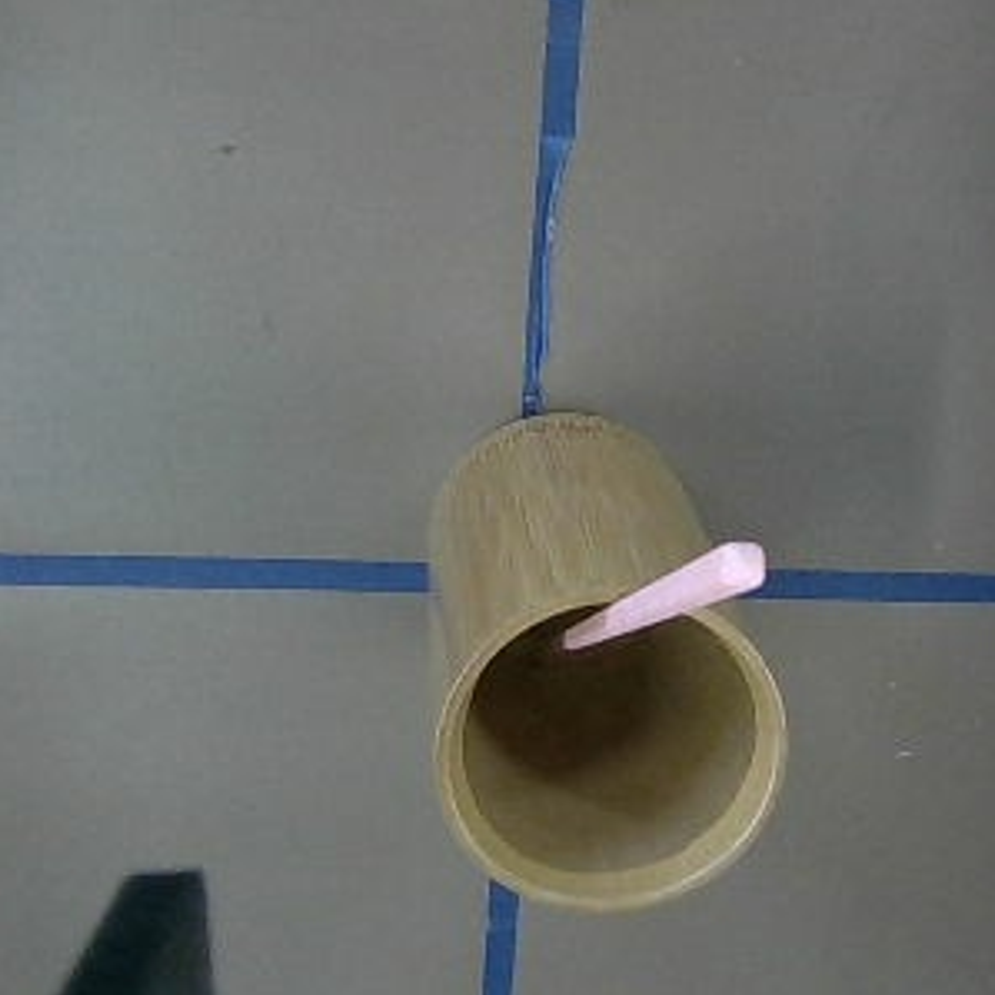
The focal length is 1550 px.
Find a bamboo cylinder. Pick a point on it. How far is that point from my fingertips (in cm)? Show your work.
Where the fingertips would meet: pixel (669, 893), depth: about 16.0 cm
Bamboo cylinder: pixel (610, 770), depth: about 41.2 cm
Ahead = object depth - fingertip depth = 41.2 - 16.0 = 25.2 cm
Right of the fingertips: about 0.3 cm
Down from the fingertips: about 5.8 cm
Straight-line distance = sqrt(ahead^2 + right^2 + down^2) = sqrt(25.2^2 + 0.3^2 + 5.8^2) = 25.9 cm
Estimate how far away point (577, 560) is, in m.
0.355
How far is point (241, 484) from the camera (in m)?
0.460
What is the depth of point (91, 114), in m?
0.428
